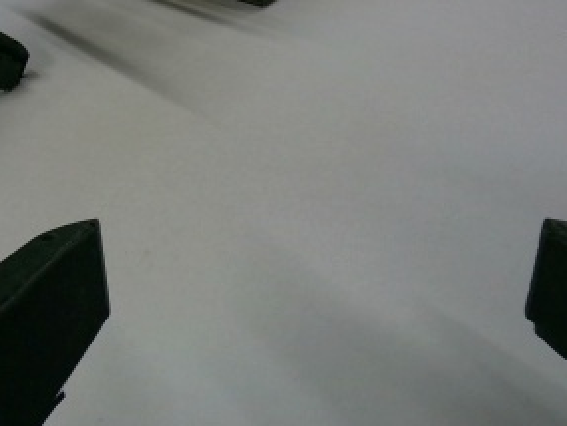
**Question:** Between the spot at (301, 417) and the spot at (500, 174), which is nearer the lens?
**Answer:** the spot at (301, 417)

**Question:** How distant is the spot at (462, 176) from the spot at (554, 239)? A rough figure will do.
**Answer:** 8 cm

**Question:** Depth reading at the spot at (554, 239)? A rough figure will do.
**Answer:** 8 cm

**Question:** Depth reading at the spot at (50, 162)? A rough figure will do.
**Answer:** 22 cm

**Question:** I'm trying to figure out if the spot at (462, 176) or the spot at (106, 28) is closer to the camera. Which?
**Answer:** the spot at (462, 176)

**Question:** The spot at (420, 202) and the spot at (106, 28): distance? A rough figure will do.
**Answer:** 28 cm

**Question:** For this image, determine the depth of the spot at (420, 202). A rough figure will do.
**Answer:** 16 cm

